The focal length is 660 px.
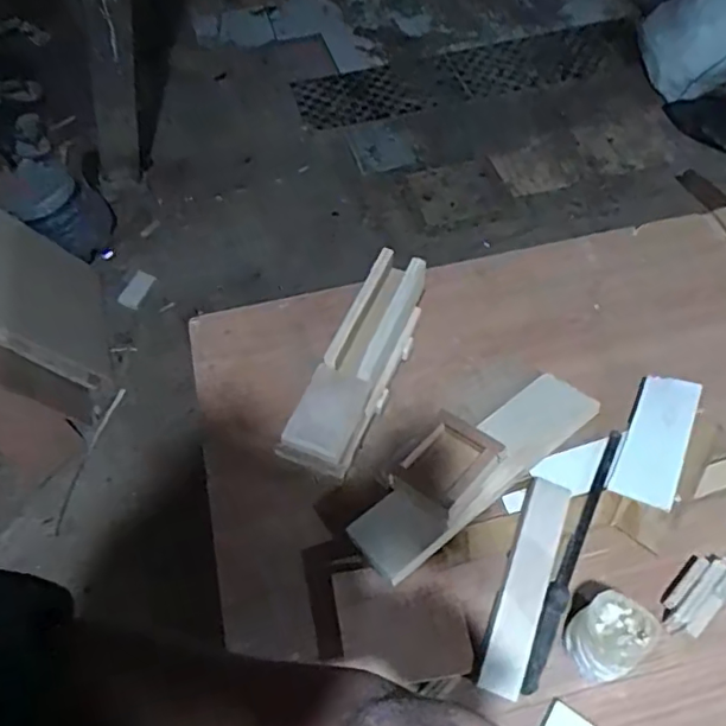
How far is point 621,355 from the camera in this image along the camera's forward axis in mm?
856

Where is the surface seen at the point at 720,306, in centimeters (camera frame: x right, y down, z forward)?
(48.3, -7.6, 89.5)

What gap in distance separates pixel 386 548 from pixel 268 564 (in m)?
0.141

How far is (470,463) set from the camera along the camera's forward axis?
0.730 meters

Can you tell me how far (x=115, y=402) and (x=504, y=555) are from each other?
133.2 centimetres

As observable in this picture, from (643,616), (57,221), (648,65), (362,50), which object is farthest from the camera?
(362,50)

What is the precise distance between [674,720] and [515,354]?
430mm

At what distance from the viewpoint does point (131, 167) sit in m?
2.271

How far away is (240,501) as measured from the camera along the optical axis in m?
0.767

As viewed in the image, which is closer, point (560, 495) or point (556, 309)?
point (560, 495)

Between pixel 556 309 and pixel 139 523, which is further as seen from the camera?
pixel 139 523

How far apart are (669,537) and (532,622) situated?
18.6cm

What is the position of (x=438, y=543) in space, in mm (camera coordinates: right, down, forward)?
(79, 190, 695)

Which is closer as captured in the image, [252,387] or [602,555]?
[602,555]

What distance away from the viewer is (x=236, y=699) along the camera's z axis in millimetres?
328

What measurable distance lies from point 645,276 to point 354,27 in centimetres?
209.7

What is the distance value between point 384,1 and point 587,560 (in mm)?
2502

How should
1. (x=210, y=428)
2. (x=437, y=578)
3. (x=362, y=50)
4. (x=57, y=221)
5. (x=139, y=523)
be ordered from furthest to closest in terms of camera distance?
(x=362, y=50) → (x=57, y=221) → (x=139, y=523) → (x=210, y=428) → (x=437, y=578)

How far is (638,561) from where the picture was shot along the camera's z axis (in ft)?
2.321

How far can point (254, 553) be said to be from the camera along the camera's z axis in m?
0.744

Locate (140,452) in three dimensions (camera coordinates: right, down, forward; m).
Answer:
(-0.563, 0.227, 1.677)

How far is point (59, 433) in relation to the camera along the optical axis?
166.7 centimetres

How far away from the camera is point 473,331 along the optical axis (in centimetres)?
89.2
